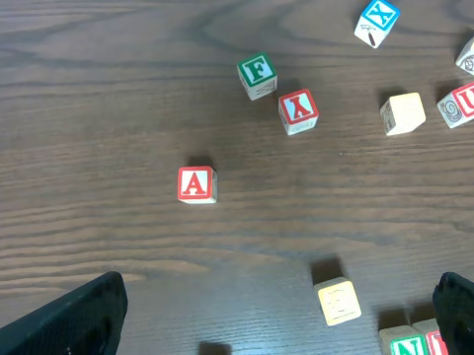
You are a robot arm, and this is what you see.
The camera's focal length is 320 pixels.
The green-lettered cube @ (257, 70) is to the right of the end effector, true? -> no
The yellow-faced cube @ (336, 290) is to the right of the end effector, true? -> yes
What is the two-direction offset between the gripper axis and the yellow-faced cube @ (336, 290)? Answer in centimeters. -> Move 5.0 cm to the right and 13.4 cm down.
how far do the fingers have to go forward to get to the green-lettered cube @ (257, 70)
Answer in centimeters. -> 25.5 cm or so.
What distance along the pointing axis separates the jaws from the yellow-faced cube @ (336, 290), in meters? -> It's 0.132 m.
